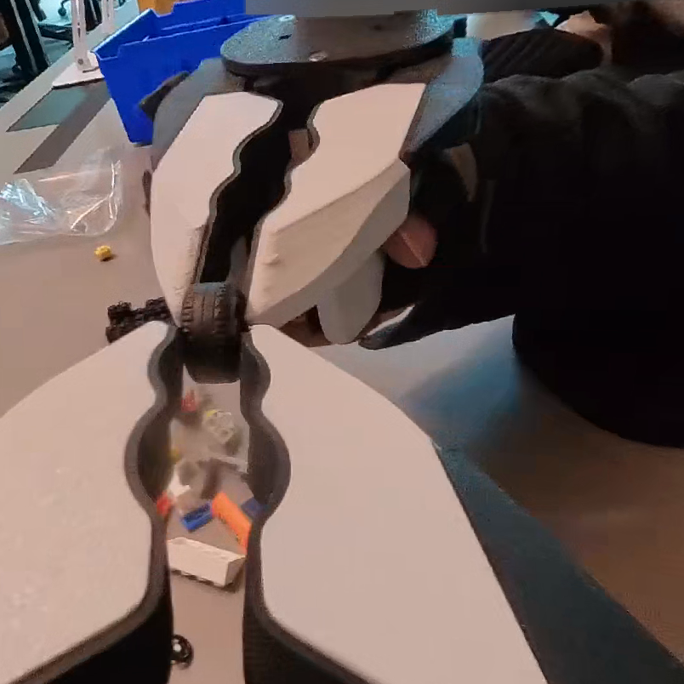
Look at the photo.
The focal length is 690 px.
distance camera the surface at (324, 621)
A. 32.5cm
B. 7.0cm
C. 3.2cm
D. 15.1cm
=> B. 7.0cm
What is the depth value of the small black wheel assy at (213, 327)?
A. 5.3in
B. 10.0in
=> A. 5.3in
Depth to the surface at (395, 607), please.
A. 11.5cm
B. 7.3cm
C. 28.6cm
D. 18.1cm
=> B. 7.3cm
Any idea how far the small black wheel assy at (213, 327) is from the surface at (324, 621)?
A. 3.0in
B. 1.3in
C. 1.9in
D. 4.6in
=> A. 3.0in
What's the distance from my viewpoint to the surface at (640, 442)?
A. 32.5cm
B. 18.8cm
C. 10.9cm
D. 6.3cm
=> A. 32.5cm
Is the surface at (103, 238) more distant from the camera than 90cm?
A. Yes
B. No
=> B. No
